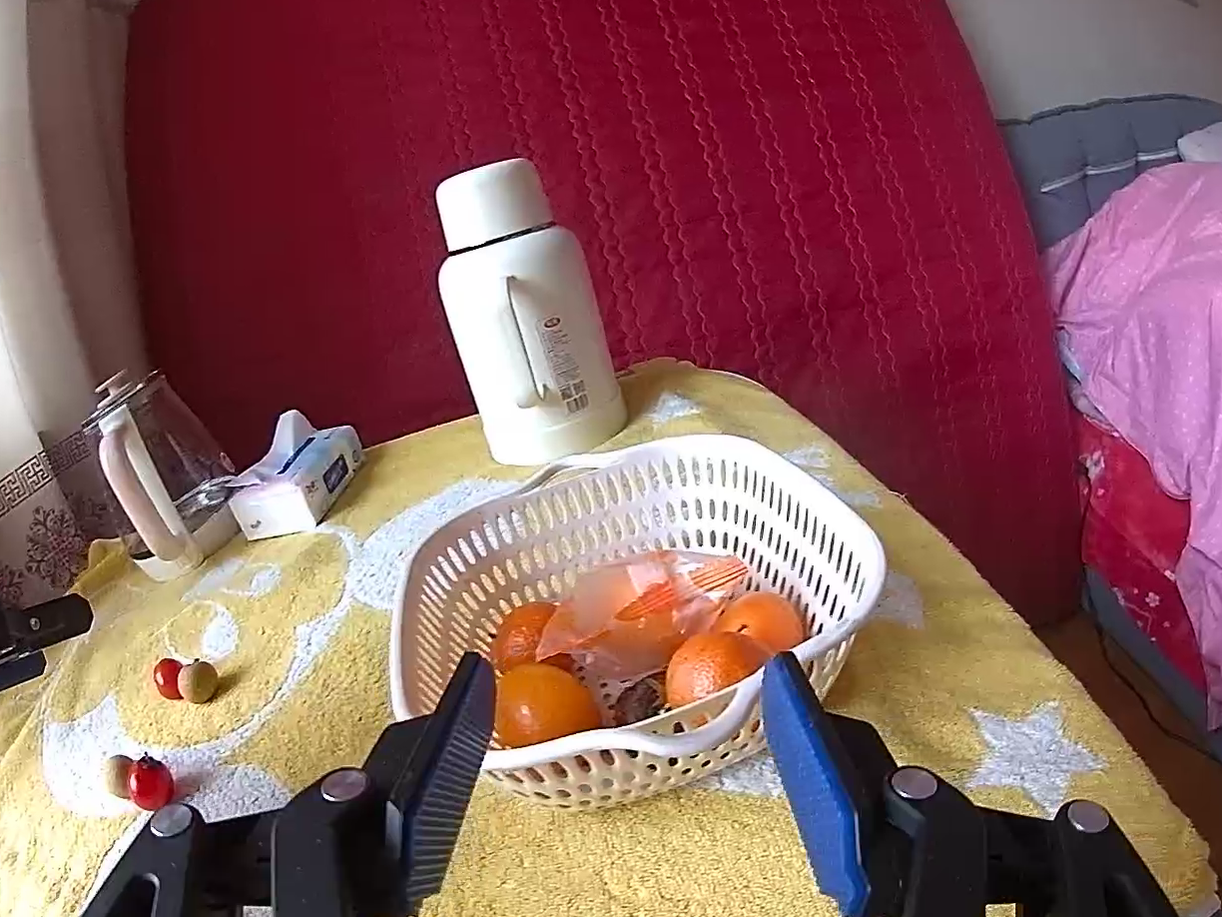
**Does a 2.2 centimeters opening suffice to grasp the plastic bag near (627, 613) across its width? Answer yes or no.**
no

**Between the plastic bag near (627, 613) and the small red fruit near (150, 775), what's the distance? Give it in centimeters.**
26.8 centimeters

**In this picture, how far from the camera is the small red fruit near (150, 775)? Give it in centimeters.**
22.8 centimeters

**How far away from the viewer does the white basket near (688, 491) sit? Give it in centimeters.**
29.7 centimeters

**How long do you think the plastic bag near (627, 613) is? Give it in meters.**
0.079 meters

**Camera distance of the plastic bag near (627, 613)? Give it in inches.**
8.5 inches

